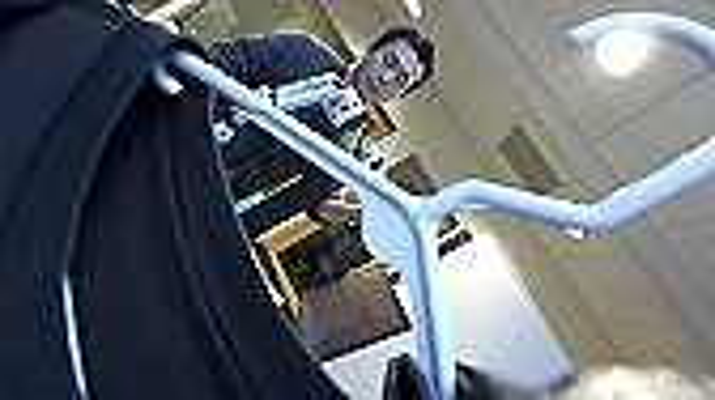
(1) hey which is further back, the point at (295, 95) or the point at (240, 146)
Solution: the point at (240, 146)
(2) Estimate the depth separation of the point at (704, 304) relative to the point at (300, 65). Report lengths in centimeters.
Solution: 125.6 cm
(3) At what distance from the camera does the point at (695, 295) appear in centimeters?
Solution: 233.1 cm
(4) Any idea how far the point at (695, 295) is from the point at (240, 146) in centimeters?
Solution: 283.4 cm
